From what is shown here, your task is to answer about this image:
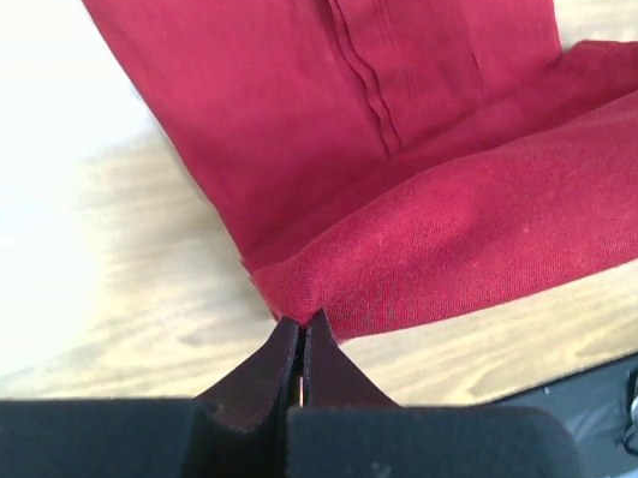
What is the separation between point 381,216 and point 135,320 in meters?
0.164

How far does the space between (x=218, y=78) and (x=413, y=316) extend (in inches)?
6.18

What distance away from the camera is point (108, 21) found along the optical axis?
0.720 feet

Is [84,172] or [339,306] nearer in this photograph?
[339,306]

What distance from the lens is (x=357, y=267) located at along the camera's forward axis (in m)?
0.154

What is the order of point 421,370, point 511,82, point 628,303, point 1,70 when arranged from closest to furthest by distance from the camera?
point 1,70 → point 511,82 → point 421,370 → point 628,303

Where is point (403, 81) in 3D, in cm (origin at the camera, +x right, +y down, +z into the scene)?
(4.8, -9.0, 27.1)

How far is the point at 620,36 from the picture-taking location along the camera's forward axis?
0.328 meters

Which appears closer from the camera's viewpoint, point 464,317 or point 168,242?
point 168,242

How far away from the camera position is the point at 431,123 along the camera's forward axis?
11.20 inches

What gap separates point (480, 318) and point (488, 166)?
0.651 ft

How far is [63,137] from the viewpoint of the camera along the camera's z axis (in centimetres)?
22.7

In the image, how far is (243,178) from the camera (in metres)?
0.254

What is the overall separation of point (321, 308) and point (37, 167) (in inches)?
6.60

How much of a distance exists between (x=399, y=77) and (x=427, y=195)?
0.425 ft

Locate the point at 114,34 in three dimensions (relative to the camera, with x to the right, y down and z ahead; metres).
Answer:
(-0.095, -0.095, 0.222)

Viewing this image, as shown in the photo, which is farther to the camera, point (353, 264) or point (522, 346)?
point (522, 346)

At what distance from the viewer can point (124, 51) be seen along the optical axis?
0.225m

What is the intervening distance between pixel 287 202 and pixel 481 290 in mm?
132

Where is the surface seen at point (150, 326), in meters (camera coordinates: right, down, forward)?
(-0.094, 0.049, 0.261)

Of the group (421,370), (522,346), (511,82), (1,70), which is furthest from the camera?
(522,346)

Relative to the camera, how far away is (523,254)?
16.0cm

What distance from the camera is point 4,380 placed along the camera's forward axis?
0.241 metres
